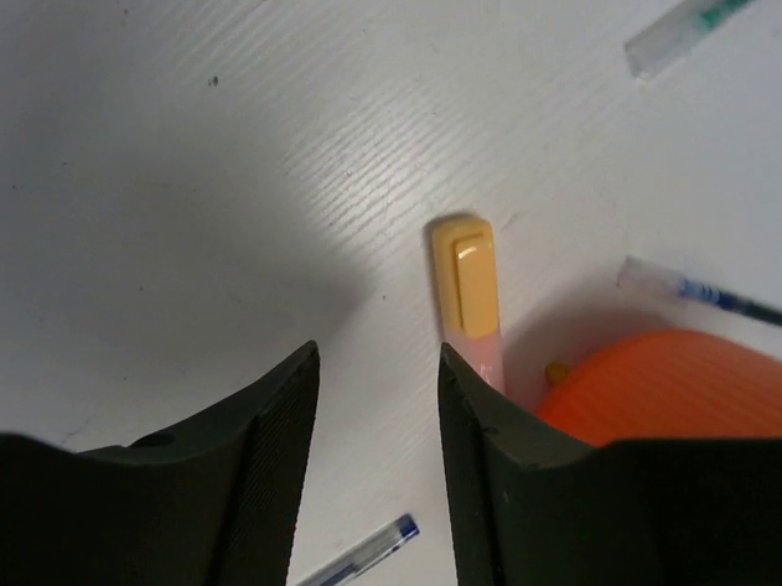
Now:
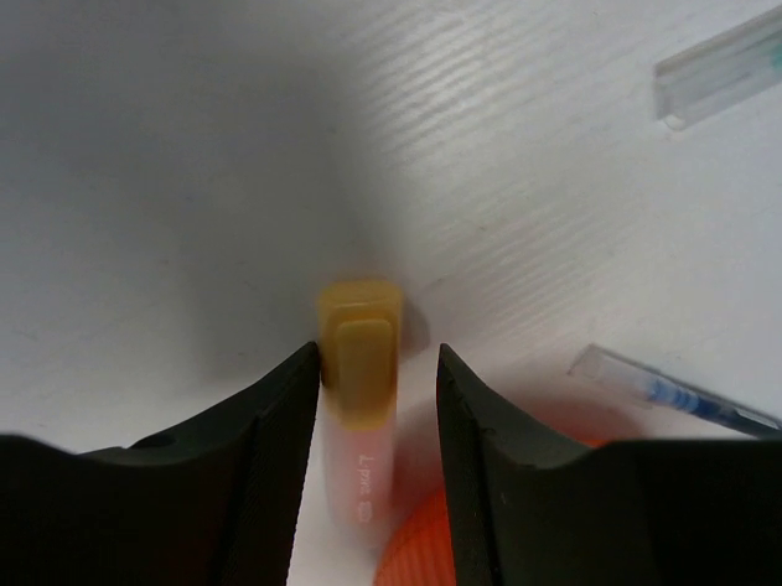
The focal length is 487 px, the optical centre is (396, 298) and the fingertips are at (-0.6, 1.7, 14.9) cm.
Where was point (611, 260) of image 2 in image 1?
[627, 185]
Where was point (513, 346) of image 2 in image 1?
[572, 265]
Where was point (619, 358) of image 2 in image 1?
[650, 266]
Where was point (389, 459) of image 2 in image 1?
[500, 366]
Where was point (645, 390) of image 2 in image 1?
[676, 288]
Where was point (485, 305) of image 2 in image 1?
[548, 232]
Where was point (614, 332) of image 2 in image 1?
[642, 243]
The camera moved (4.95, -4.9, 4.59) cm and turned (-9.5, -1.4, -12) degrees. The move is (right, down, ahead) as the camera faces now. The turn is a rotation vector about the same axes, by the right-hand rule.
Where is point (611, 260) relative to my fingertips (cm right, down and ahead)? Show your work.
Match in image 1: (627, 185)
Lens distortion: small
Without the rotation = (627, 185) rotated by (9.5, 1.4, 12) degrees = (681, 150)
Disparity in y = 150 - 260 = -110 px
Pixels from centre = 150 - 298 = -148 px
Depth = (focal length · move down - pixels from centre · move ahead) / disparity = (487 · (-4.9) - (-148) · 4.59) / (-110) = (-2386.3 - (-679.32)) / (-110) = -1706.98 / (-110) = 15.5 cm
Right of the camera = (x - centre x) · depth / focal length = (611 - 396) · 15.5 / 487 = 6.8 cm
Down from the camera = (y - centre y) · depth / focal length = (260 - 298) · 15.5 / 487 = -1.2 cm
From the fingertips = (right, down, depth) - fingertips = (6.8, -1.2, 15.5) - (-0.6, 1.7, 14.9) = (7.4, -2.9, 0.6) cm
Would the fingertips close on that exact spot? no
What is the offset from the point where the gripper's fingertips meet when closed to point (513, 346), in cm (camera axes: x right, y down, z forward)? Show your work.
Match in image 1: (572, 265)
Lens distortion: small
Without the rotation = (572, 265) rotated by (9.5, 1.4, 12) degrees = (601, 222)
Disparity in y = 222 - 346 = -124 px
Pixels from centre = 222 - 298 = -76 px
Depth = (focal length · move down - pixels from centre · move ahead) / disparity = (487 · (-4.9) - (-76) · 4.59) / (-124) = (-2386.3 - (-348.84)) / (-124) = -2037.46 / (-124) = 16.4 cm
Right of the camera = (x - centre x) · depth / focal length = (513 - 396) · 16.4 / 487 = 3.9 cm
Down from the camera = (y - centre y) · depth / focal length = (346 - 298) · 16.4 / 487 = 1.6 cm
From the fingertips = (right, down, depth) - fingertips = (3.9, 1.6, 16.4) - (-0.6, 1.7, 14.9) = (4.5, -0.1, 1.5) cm
Would the fingertips close on that exact spot? maybe
